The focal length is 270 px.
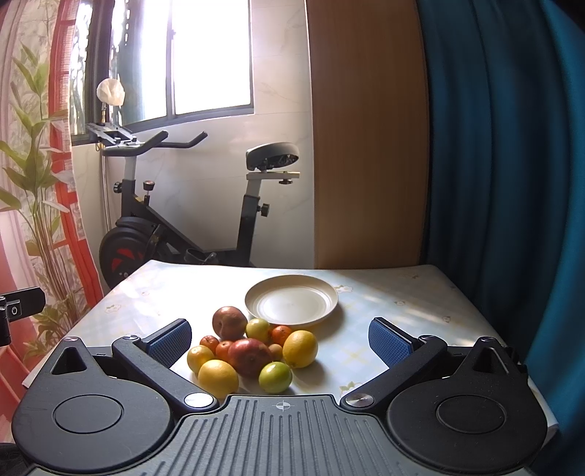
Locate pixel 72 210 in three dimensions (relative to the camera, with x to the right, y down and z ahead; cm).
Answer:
(-78.3, -17.0, 77.8)

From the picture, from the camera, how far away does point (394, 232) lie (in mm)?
715

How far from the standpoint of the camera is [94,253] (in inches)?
49.11

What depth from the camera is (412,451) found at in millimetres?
36

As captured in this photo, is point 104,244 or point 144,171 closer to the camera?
point 104,244

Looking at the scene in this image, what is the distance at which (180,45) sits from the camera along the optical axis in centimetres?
110.1

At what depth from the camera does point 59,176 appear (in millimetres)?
689

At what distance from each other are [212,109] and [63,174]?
0.850 meters

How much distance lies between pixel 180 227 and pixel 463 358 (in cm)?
148.3

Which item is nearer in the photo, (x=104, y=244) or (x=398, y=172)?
(x=398, y=172)

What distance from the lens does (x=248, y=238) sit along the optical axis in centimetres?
110.1

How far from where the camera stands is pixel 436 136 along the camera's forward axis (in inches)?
23.23

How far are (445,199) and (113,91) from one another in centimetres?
168.2

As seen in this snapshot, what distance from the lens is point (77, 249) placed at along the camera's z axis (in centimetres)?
81.4

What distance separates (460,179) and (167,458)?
2.513 ft

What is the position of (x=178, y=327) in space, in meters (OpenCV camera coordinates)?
(-0.050, 0.034, 0.119)

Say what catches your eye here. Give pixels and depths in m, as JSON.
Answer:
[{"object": "table", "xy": [354, 326], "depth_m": 0.498}, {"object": "blue curtain", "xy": [504, 147], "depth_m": 0.400}, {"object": "empty cream plate", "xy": [290, 300], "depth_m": 0.591}, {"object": "exercise bike", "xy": [175, 235], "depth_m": 1.123}]

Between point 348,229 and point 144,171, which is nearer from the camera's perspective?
point 348,229
